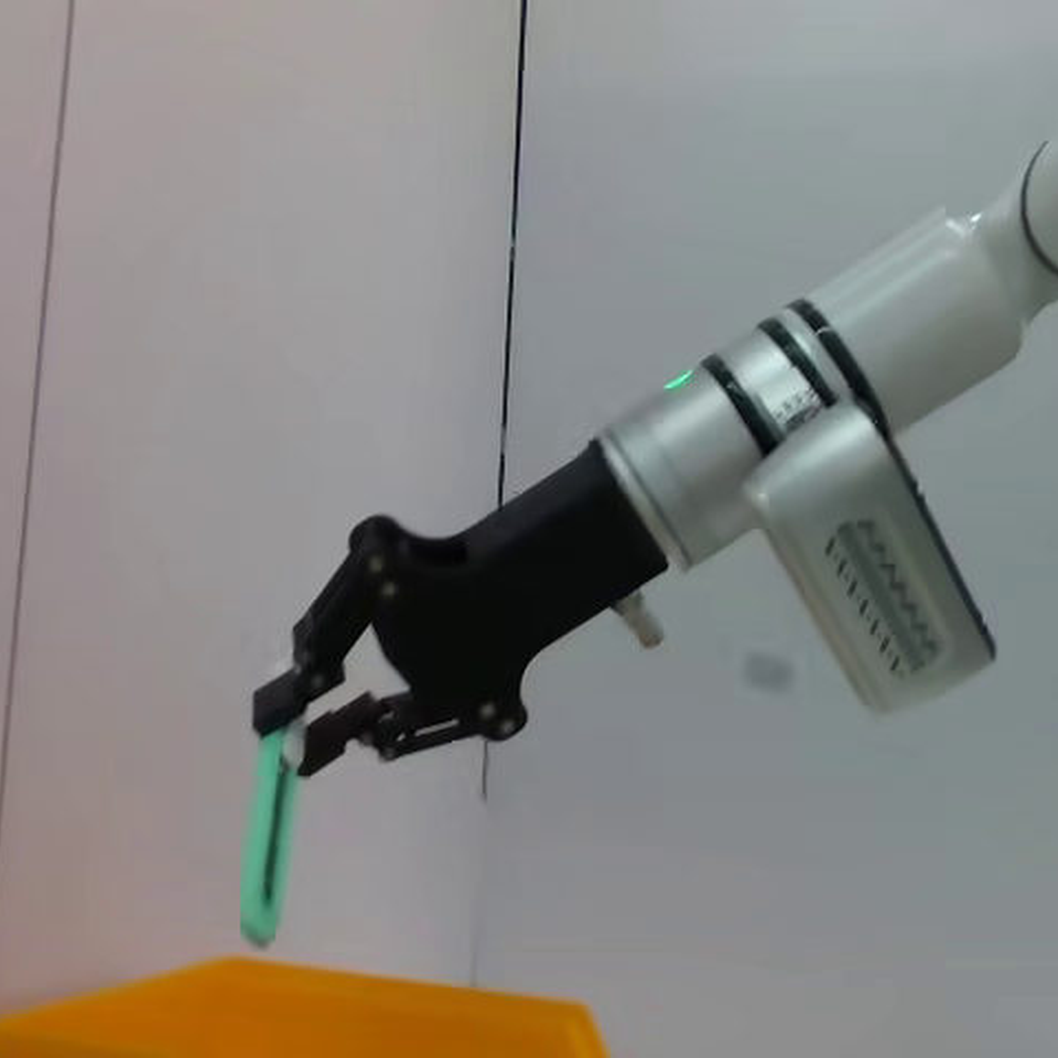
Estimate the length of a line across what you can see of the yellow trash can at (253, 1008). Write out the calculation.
Actual size: about 21.1 cm
Edges: (36, 1008), (585, 1008)
Apparent size = 585 - 36 = 549 px
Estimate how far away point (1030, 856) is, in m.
0.81
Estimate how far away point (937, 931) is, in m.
0.82
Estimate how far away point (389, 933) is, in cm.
82.2
